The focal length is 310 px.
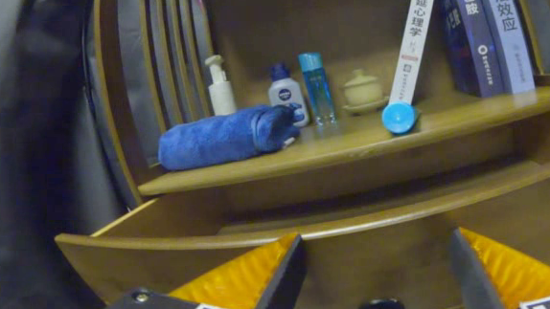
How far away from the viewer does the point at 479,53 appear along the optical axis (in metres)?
0.317

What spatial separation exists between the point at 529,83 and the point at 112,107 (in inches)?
20.04

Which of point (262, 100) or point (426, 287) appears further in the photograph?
point (262, 100)

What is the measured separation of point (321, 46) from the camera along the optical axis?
58.6 cm

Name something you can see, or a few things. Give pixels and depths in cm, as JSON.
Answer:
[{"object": "white pump bottle", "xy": [219, 89], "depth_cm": 56.3}, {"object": "small white-and-blue bottle", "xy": [286, 93], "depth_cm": 56.1}, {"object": "cream lidded jar", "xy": [363, 89], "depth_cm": 49.1}, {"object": "countertop", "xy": [465, 117], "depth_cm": 26.7}, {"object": "blue round lid", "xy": [401, 117], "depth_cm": 26.3}, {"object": "rolled blue towel", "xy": [225, 136], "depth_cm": 36.7}]

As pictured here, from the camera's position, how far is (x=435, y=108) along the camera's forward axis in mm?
361

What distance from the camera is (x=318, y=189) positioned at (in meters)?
0.469

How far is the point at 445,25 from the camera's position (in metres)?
0.427

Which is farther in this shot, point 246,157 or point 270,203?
point 270,203

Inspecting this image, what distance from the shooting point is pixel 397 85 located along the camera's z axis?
0.414 metres

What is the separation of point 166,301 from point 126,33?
0.873 m

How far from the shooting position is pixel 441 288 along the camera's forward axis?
5.57 inches

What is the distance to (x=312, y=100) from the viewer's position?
543mm

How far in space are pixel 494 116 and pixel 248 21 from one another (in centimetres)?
53.9

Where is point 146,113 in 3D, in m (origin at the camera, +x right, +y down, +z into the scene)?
(-0.350, -0.109, 0.782)

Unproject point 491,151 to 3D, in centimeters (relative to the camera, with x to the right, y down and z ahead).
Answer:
(31.1, 0.3, 38.1)

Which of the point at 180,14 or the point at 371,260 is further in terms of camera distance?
the point at 180,14

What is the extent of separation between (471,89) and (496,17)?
13.6 centimetres
